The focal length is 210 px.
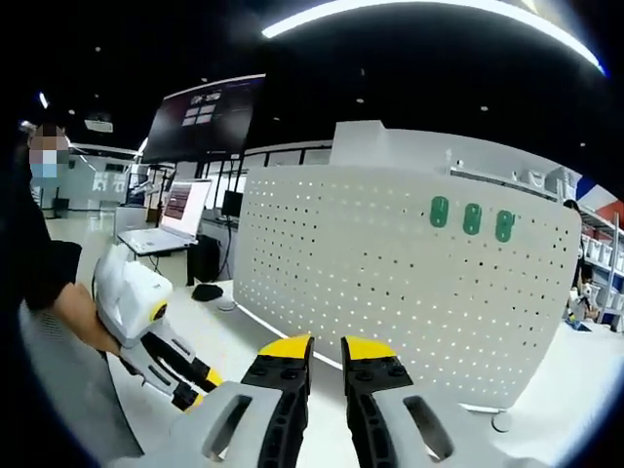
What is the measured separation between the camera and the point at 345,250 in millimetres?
341

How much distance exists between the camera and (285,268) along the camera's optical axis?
41.5cm

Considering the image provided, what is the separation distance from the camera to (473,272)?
9.11 inches

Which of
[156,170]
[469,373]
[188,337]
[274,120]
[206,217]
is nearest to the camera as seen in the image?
[469,373]

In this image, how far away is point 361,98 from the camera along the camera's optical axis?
2.239m

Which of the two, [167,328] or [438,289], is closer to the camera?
[167,328]

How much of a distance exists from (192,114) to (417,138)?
2790 millimetres

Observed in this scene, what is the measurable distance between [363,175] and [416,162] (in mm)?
2634

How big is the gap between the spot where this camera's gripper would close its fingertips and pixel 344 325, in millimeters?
235

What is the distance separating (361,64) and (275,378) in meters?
2.567

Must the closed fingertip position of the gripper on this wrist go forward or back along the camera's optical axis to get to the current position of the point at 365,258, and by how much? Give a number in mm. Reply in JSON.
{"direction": "forward", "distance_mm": 194}

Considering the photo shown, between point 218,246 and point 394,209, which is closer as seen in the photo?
point 394,209

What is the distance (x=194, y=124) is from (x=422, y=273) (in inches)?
34.33

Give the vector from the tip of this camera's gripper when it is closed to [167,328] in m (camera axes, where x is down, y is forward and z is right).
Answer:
(0.046, 0.041, -0.187)

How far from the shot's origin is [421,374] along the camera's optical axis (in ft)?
0.857

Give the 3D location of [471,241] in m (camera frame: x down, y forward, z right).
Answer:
(0.003, 0.234, 0.207)

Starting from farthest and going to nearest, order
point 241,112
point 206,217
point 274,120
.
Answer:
point 274,120
point 206,217
point 241,112

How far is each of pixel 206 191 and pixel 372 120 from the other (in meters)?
2.819

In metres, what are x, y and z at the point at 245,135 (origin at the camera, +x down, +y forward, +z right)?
(-0.338, 0.579, -0.252)

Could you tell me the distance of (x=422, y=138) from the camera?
242.1 centimetres

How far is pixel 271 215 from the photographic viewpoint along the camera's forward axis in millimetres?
438

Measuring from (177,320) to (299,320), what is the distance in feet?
0.942

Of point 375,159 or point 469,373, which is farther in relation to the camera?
point 375,159

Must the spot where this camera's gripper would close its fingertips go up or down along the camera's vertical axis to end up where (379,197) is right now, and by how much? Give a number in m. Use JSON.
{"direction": "up", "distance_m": 0.120}

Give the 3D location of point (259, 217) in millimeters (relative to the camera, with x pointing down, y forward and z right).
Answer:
(-48, 459, -144)

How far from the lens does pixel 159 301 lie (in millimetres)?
129

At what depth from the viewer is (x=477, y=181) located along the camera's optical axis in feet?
0.741
